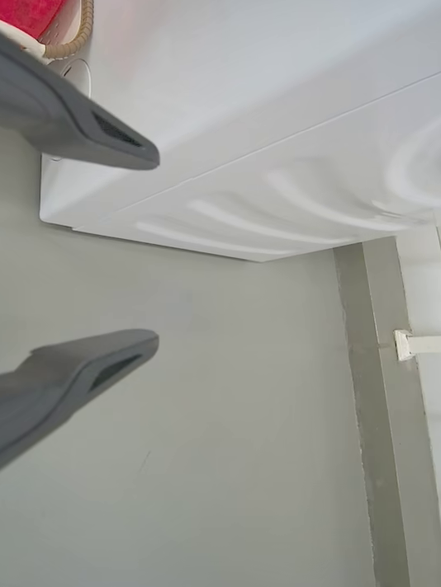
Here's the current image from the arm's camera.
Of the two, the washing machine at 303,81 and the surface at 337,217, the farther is the surface at 337,217.
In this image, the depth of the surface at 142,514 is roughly 50.6 cm.
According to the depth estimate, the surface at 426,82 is 20.9 cm from the camera.
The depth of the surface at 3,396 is 6.8 cm.
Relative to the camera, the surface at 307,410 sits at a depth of 78.9 cm.
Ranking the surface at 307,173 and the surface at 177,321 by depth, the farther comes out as the surface at 177,321.
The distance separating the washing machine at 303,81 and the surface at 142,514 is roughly 49.5 cm.
